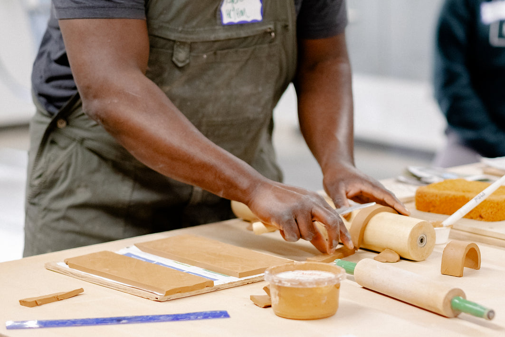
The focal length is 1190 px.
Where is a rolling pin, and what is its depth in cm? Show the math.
Location: (413, 289)
Edges: (335, 261), (494, 316)
Size in pixels = √((494 - 335)² + (316 - 261)²) = 168 px
Actual size ≈ 22.6 cm
Distance = focal length × actual size / size in pixels = 1190 × 22.6 / 168 = 160.1 cm
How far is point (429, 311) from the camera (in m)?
1.582
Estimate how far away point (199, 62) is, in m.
2.073
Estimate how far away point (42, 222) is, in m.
2.144
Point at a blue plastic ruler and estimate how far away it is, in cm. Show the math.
Location: (114, 319)
Edges: (4, 325), (227, 315)
Size in pixels = √((227 - 4)² + (325 - 315)²) = 223 px
Actual size ≈ 29.0 cm
Distance = focal length × actual size / size in pixels = 1190 × 29.0 / 223 = 154.8 cm
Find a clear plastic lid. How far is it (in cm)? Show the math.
Location: (304, 274)
Edges: (264, 275), (345, 274)
Size in pixels = √((345 - 264)² + (275 - 274)²) = 81 px
Actual size ≈ 10.8 cm
Distance = focal length × actual size / size in pixels = 1190 × 10.8 / 81 = 158.7 cm
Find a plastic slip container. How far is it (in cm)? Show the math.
Location: (304, 289)
Edges: (270, 289), (339, 287)
Size in pixels = √((339 - 270)² + (289 - 287)²) = 69 px
Actual size ≈ 9.1 cm
Distance = focal length × actual size / size in pixels = 1190 × 9.1 / 69 = 156.9 cm
